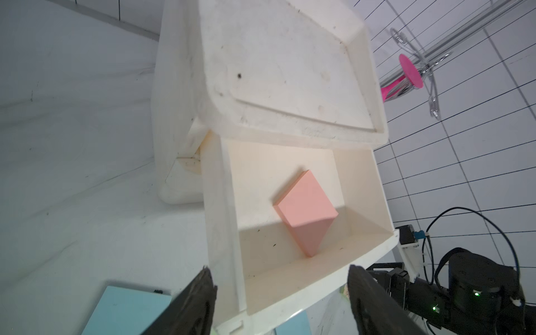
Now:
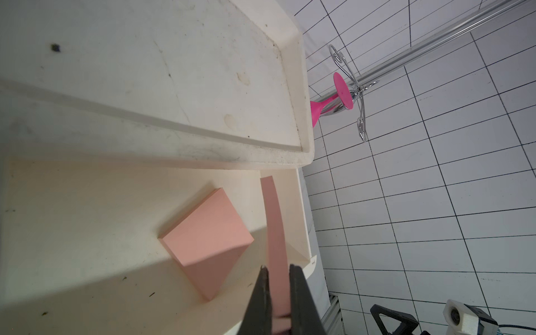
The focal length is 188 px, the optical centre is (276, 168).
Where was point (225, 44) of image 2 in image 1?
[310, 51]
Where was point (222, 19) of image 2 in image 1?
[304, 33]
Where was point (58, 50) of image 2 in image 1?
[240, 77]
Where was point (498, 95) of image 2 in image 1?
out of view
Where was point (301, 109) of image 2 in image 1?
[372, 94]
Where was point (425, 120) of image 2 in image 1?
[520, 86]
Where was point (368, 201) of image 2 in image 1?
[448, 188]
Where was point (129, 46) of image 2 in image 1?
[264, 67]
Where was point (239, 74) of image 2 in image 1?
[322, 73]
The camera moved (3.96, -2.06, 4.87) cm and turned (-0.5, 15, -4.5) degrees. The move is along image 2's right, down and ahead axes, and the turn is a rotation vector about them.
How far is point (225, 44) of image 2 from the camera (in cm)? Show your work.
Same point in image 1: (310, 51)
Lens distortion: small, but non-square pixels can throw off triangulation
Depth ≈ 18.2 cm
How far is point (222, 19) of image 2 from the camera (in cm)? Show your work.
Same point in image 1: (304, 33)
Lens distortion: small, but non-square pixels can throw off triangulation
Depth ≈ 18.7 cm
